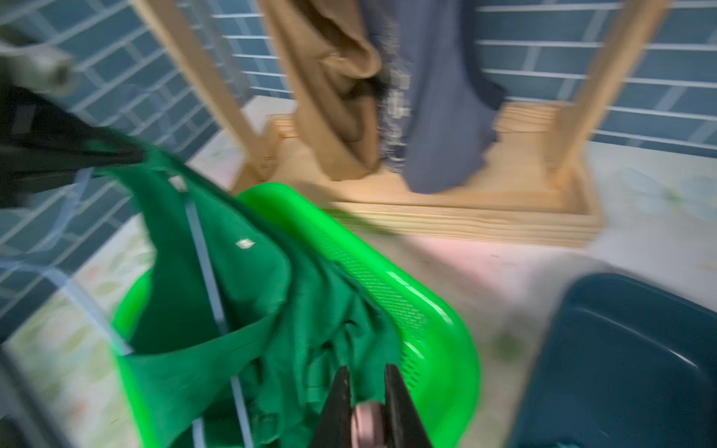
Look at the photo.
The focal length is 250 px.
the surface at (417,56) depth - 0.232 m
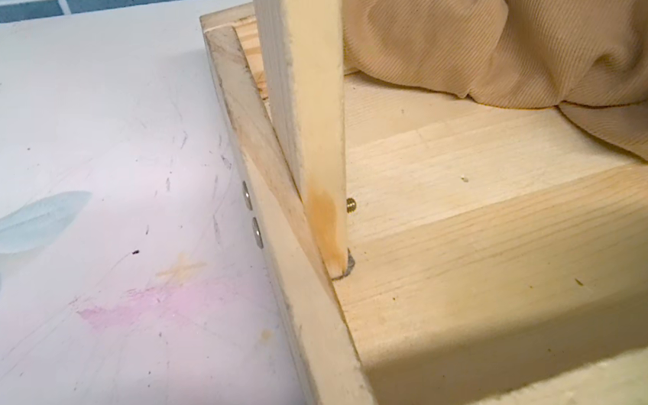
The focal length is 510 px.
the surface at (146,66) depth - 0.349 m
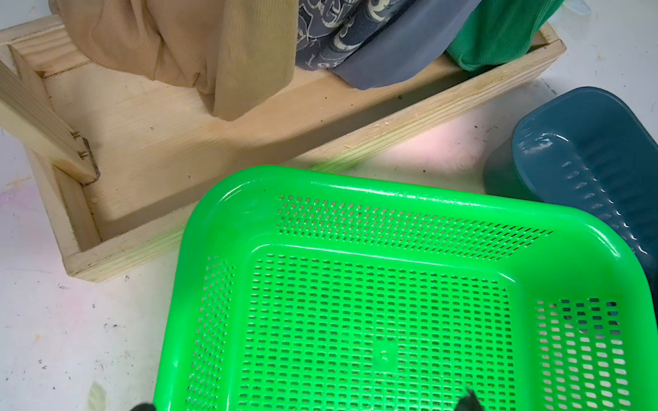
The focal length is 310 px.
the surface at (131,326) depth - 0.276 m
